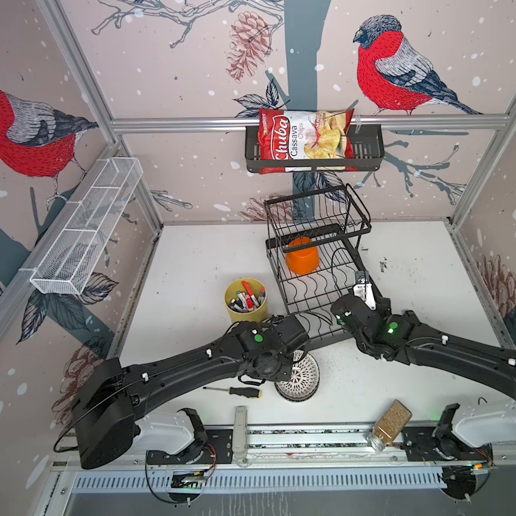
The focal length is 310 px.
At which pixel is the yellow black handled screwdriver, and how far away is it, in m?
(249, 392), 0.816 m
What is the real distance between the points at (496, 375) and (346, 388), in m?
0.452
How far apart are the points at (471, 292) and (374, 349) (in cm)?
62.2
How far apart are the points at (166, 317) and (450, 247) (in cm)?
102.5
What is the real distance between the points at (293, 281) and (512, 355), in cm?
65.9
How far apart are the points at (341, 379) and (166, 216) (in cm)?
89.6
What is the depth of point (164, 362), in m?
0.476
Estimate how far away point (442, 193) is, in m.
1.182
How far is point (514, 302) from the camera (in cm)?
96.1
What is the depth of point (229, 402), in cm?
81.8
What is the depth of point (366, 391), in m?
0.831
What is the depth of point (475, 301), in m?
1.014
